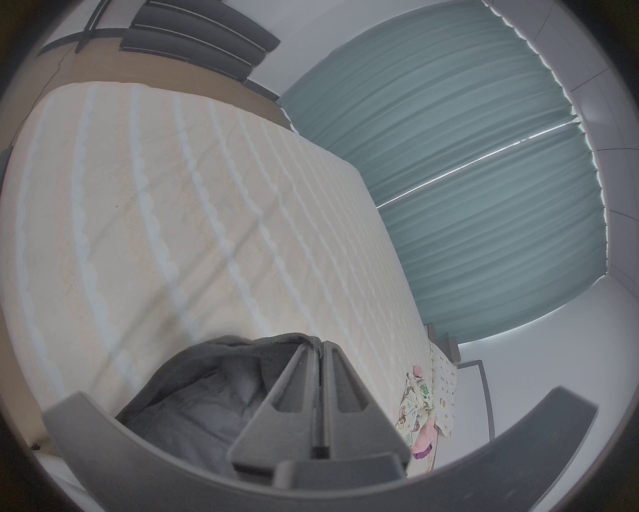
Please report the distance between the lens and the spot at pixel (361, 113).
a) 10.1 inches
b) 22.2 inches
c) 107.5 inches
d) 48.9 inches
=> d)
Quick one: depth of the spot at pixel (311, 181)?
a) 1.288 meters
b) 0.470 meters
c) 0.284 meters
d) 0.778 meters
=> b)
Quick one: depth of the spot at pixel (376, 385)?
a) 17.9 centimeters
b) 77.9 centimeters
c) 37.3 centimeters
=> c)
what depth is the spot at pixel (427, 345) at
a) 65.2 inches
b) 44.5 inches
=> b)
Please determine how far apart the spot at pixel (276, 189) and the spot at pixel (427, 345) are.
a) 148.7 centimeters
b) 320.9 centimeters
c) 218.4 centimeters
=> a)
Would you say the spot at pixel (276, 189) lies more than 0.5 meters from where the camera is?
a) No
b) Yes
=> a)
